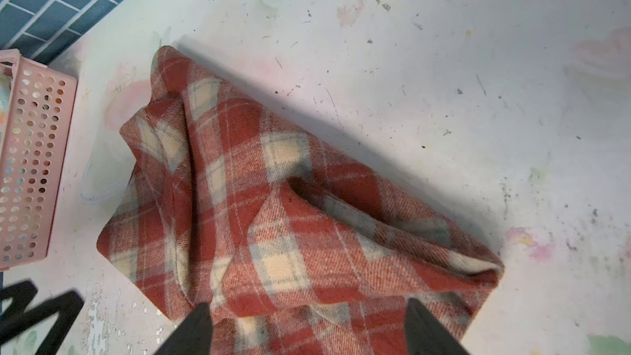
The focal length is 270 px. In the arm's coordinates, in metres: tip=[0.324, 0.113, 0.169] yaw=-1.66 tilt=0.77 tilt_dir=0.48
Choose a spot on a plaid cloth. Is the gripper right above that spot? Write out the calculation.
Plaid cloth: at (253, 222)
Going straight down, the gripper lands at: (368, 263)
Offset right in the image ≈ -0.090 m
Offset up in the image ≈ 0.022 m
Image right, in the arm's axes = (cos(yaw), sin(yaw)) = (cos(-1.66), sin(-1.66)) = (-0.089, -0.996)
Image up, in the arm's axes = (-sin(yaw), cos(yaw)) = (0.996, -0.089)
Move = offset right × image right + offset up × image up = -0.090 × (-0.089, -0.996) + 0.022 × (0.996, -0.089) = (0.030, 0.088) m
Goal = tip + move = (0.324, 0.113) + (0.030, 0.088) = (0.354, 0.201) m
Length of the move = √(0.030² + 0.088²) = 0.093 m
Lined up (within 0.02 m)? 0.093 ≥ 0.02, so no
